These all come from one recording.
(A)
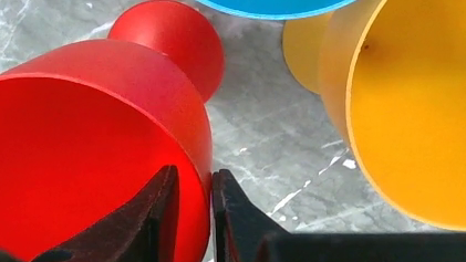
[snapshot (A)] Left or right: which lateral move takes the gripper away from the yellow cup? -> left
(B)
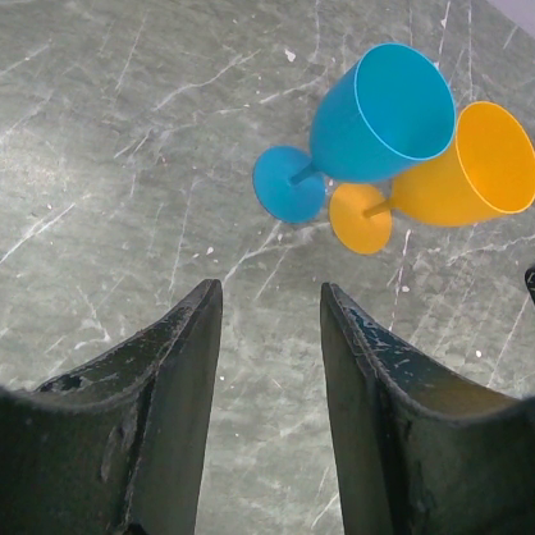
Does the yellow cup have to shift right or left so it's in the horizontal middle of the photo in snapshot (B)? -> left
